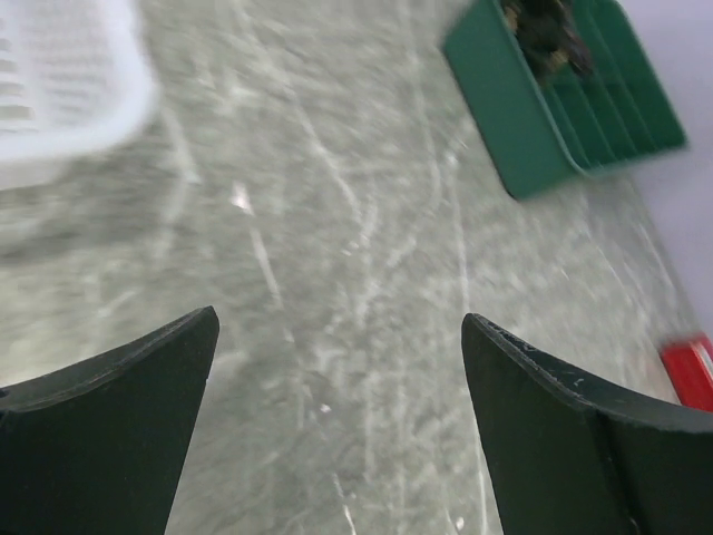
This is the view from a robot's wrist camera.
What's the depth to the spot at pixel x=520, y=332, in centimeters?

~42.5 centimeters

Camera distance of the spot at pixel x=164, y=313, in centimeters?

~27.2 centimeters

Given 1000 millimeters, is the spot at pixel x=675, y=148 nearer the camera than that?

Yes

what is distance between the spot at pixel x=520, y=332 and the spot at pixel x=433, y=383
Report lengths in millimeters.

~123 millimeters

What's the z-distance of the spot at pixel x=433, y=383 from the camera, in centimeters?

~35.7 centimeters

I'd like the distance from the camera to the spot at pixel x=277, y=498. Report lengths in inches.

~10.7 inches

